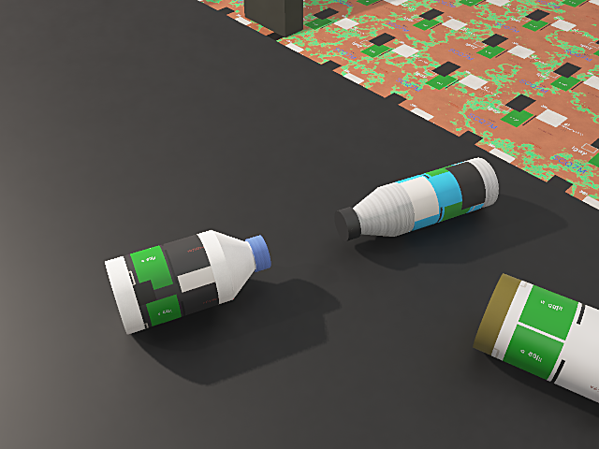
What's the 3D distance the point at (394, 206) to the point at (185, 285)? ~20.4 cm
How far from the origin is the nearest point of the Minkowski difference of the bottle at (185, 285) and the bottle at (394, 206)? ~7.9 cm
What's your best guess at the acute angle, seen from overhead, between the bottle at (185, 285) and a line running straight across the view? ~23 deg
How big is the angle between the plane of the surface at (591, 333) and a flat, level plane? ~16 deg
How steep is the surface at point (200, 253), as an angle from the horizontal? ~16 deg
